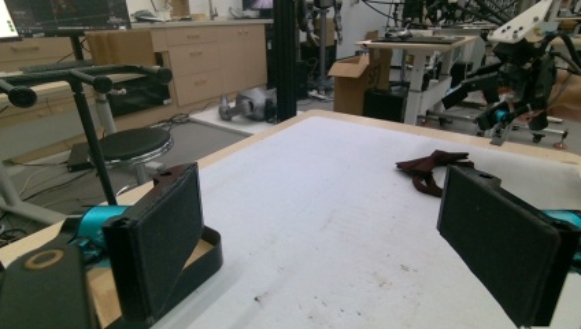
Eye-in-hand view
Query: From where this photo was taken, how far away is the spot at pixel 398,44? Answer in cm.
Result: 191.4 cm
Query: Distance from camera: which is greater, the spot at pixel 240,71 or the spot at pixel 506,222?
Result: the spot at pixel 240,71
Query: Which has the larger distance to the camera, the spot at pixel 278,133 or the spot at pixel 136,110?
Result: the spot at pixel 136,110
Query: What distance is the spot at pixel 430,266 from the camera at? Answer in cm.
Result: 29.3 cm
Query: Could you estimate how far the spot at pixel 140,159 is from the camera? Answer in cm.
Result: 114.6 cm
